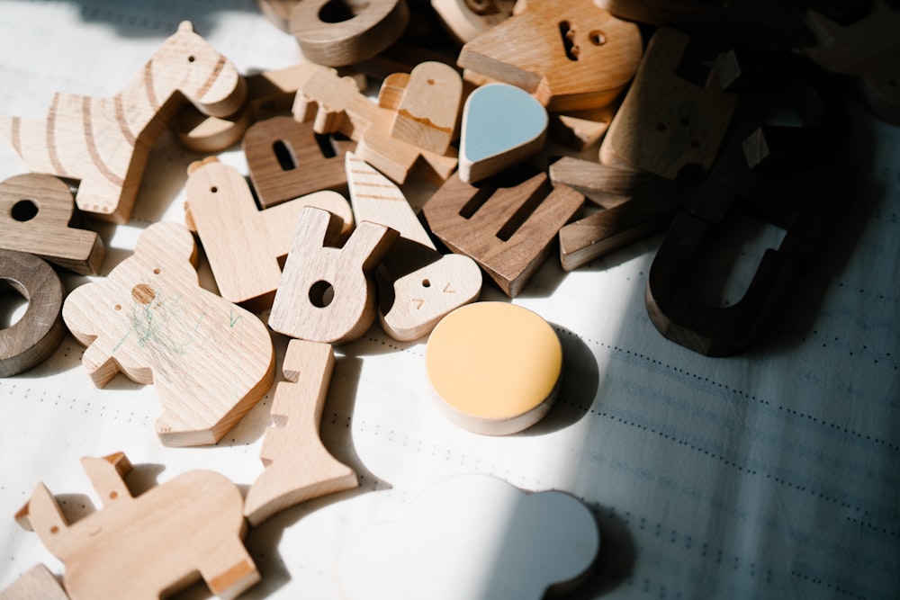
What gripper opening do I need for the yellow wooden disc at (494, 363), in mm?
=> Approximately 40 mm.
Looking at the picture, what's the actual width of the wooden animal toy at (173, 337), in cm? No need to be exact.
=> Approximately 6 cm.
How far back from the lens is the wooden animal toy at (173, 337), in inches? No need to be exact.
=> Approximately 13 in.
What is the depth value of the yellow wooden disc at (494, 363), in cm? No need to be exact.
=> Approximately 33 cm.
